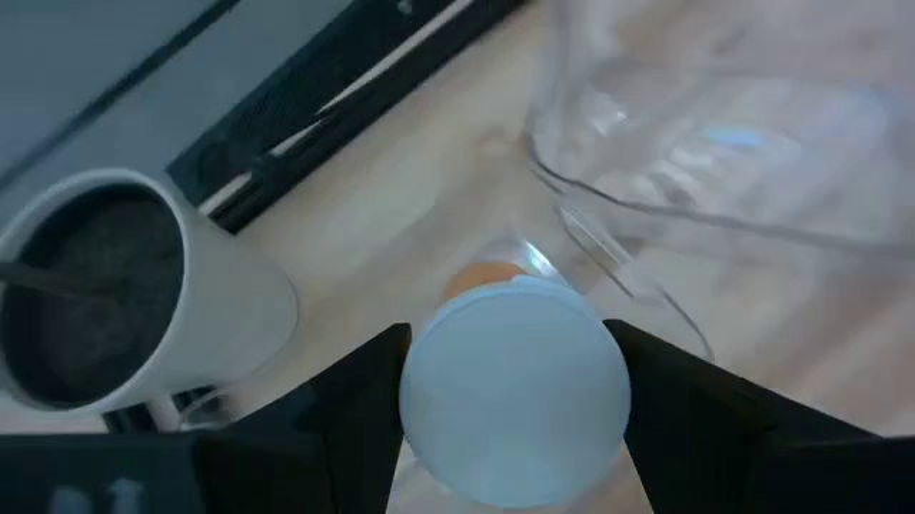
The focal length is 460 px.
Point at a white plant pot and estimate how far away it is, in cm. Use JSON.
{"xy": [125, 303], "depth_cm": 24.2}
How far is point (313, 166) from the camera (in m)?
0.390
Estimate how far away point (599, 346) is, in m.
0.084
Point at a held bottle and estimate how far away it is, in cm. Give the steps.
Location: (511, 389)
Opposite edges: (436, 313), (599, 481)
Apparent size = √((599 − 436)² + (481 − 313)²) = 234 px
Real size ≈ 4.4 cm
Distance from the camera = focal length × real size / apparent size = 460 × 4.4 / 234 = 8.6 cm
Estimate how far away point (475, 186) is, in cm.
36.4
